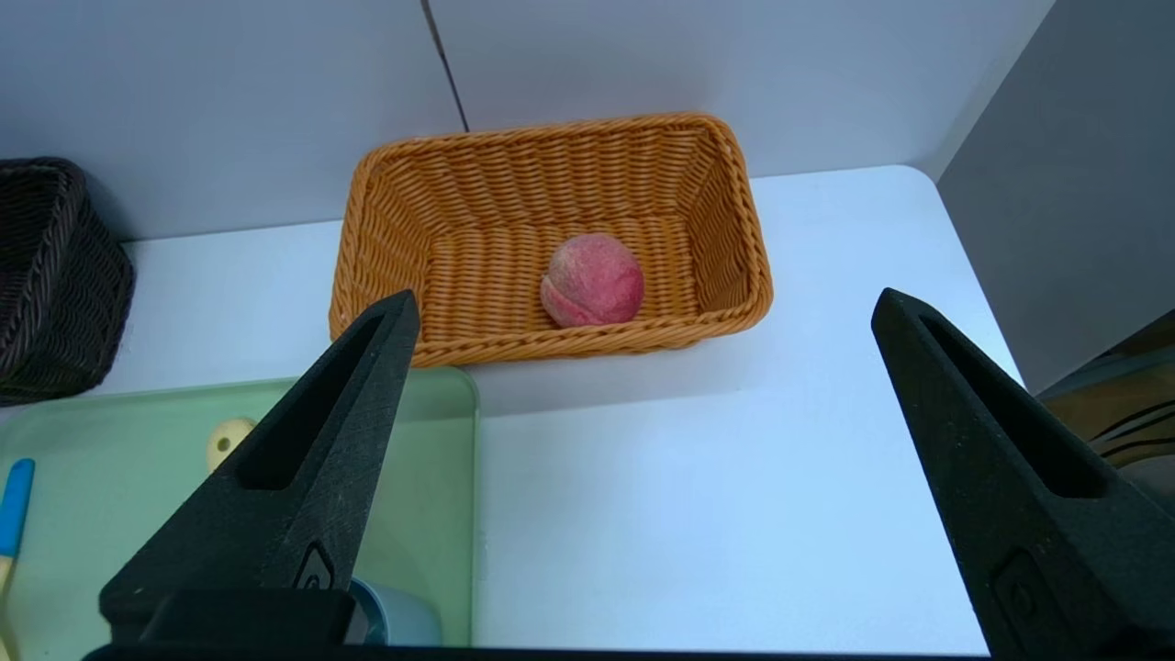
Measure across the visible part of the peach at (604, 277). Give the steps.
Real size ≈ 7.3 cm
Edge pixels: (541, 283), (642, 275)
Apparent size = √((642 − 541)² + (283 − 275)²) = 101 px
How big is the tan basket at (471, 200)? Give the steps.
Real size ≈ 29.5 cm
Edge pixels: (338, 262), (758, 223)
Apparent size = √((758 − 338)² + (262 − 223)²) = 422 px
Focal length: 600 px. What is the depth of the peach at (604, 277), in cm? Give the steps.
Distance from the camera = focal length × real size / apparent size = 600 × 7.3 / 101 = 43.4 cm
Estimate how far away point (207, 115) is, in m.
0.443
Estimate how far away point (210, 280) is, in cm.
53.5
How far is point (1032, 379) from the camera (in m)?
0.952
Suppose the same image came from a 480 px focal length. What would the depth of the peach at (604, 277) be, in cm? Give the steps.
Distance from the camera = focal length × real size / apparent size = 480 × 7.3 / 101 = 34.7 cm
